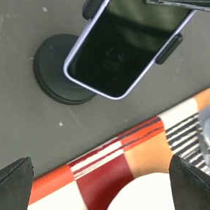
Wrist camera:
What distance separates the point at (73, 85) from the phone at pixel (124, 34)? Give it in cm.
approximately 17.2 cm

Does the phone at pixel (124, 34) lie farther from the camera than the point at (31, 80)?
no

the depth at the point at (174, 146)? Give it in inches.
approximately 19.4 in

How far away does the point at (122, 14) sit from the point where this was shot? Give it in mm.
approximately 257 mm

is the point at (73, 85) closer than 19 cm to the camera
no

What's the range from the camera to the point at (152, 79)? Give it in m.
approximately 0.518 m

